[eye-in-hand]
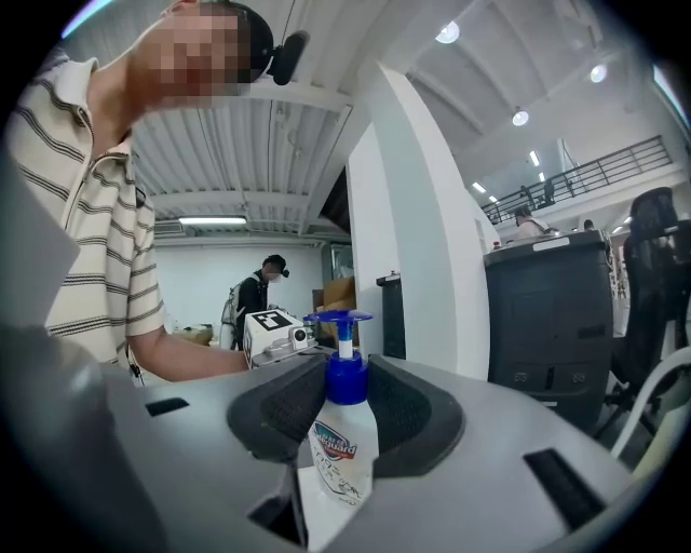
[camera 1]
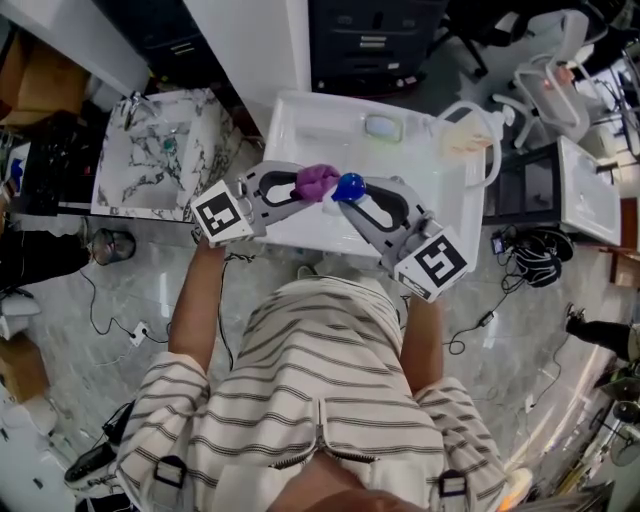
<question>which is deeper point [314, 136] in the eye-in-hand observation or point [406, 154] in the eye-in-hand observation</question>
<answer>Point [314, 136] in the eye-in-hand observation lies farther out.</answer>
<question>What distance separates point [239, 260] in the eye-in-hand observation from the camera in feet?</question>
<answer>About 10.9 ft.</answer>
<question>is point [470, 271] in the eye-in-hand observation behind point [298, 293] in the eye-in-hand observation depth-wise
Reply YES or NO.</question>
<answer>NO</answer>
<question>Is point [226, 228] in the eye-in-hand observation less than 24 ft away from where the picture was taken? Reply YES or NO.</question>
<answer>YES</answer>
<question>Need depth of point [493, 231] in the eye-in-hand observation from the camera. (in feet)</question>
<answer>The camera is 8.1 ft from point [493, 231] in the eye-in-hand observation.</answer>
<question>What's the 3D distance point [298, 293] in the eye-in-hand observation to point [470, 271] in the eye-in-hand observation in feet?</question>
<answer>Somewhere around 12.2 ft.</answer>
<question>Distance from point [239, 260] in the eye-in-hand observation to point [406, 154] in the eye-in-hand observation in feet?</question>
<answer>I'd say 12.7 ft.</answer>
